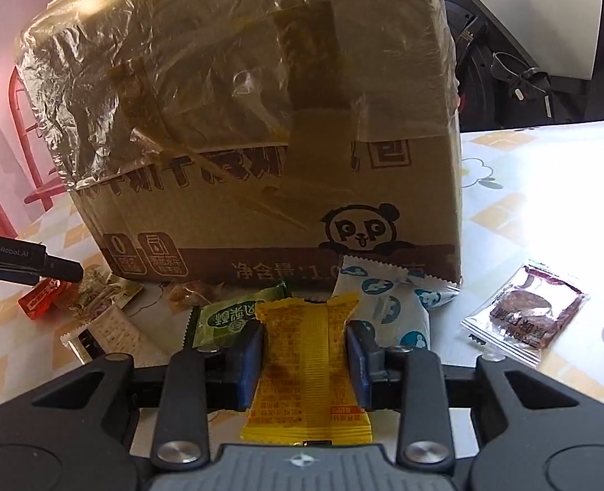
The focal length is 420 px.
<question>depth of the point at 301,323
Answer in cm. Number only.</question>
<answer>13.1</answer>
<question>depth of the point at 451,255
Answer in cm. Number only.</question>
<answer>22.1</answer>
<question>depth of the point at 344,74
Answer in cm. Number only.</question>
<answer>17.6</answer>
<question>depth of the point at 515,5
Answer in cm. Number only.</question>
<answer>101.2</answer>
